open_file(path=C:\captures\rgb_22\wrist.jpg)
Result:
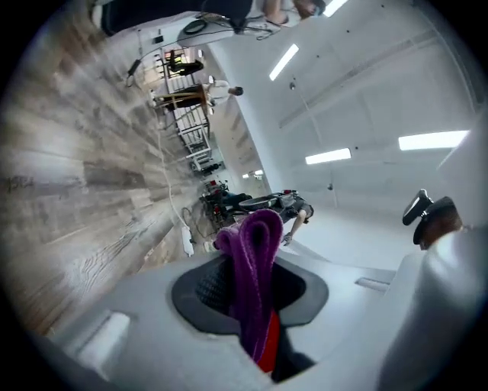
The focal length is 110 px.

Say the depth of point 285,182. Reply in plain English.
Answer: Estimated at 4.01 m.
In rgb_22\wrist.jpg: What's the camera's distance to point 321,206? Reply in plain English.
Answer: 3.16 m.
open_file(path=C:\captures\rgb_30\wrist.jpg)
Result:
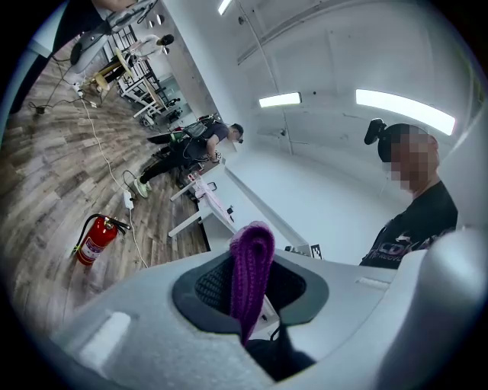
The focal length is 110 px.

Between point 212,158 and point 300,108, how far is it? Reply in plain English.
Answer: Looks like 2.25 m.
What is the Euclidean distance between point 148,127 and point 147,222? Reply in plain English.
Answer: ~3.46 m
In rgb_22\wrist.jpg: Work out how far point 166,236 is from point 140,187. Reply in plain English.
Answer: ~0.30 m
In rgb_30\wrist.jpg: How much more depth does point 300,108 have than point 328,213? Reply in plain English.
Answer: The gap is 0.49 m.
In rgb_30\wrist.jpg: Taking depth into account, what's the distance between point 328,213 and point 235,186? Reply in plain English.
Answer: 2.21 m or so.
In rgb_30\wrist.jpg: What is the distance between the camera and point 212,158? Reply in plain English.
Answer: About 1.41 m from the camera.
